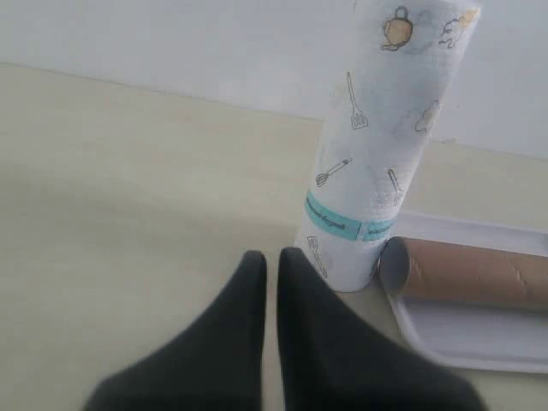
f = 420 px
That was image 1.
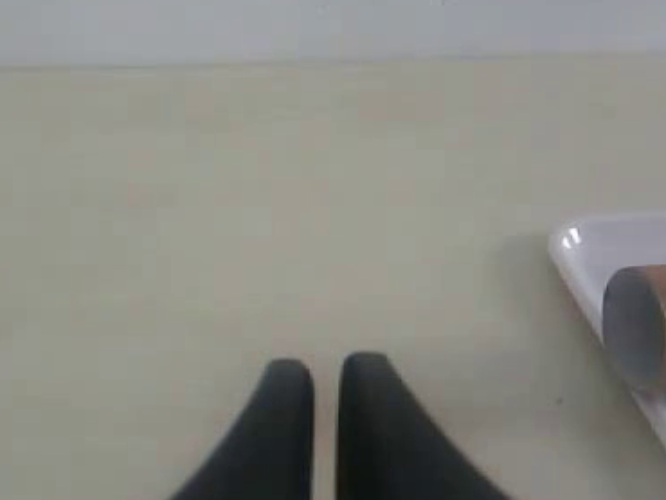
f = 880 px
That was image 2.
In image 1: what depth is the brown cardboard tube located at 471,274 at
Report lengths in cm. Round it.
35
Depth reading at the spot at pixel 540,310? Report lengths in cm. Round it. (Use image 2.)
43
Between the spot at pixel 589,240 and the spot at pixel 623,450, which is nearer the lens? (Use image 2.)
spot at pixel 623,450
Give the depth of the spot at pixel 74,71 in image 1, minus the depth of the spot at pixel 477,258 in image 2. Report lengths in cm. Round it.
20
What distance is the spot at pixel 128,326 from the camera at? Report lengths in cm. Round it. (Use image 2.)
42
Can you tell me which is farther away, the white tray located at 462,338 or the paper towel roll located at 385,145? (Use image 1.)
white tray
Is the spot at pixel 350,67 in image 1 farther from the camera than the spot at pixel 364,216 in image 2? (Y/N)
N
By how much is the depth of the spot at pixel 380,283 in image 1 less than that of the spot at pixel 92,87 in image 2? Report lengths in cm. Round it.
25
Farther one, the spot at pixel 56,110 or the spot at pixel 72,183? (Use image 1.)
spot at pixel 56,110
